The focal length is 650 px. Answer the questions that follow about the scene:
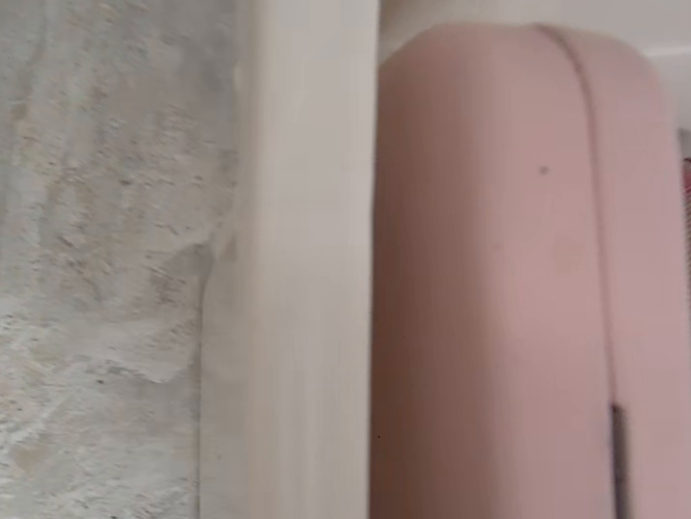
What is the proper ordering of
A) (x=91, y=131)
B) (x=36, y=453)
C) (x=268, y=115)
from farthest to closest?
(x=91, y=131)
(x=36, y=453)
(x=268, y=115)

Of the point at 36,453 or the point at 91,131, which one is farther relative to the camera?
the point at 91,131

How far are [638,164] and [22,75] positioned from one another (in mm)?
212

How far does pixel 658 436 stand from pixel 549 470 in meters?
0.015

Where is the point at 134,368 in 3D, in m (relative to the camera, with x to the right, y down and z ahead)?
(-0.077, 0.038, 0.223)

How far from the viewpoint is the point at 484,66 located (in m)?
0.083

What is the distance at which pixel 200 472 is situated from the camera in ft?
0.737

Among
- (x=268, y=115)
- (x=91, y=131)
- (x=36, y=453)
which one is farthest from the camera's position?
(x=91, y=131)

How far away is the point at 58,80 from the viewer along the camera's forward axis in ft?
0.760

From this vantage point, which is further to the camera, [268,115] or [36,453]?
[36,453]

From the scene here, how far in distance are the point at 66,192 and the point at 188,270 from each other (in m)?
0.049

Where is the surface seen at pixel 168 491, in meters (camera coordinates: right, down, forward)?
(-0.065, 0.079, 0.219)

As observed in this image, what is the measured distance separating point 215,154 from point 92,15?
63 mm

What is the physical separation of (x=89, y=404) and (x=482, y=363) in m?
0.178

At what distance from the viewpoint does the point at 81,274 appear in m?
0.222

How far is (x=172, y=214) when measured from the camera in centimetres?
23.8

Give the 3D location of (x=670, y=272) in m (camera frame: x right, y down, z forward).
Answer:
(0.039, 0.002, 0.084)

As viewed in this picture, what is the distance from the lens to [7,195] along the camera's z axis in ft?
0.715

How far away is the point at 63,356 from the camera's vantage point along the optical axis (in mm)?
215

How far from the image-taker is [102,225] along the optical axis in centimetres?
22.8

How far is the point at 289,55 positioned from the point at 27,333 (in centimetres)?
18.2

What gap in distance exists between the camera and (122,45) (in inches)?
9.56
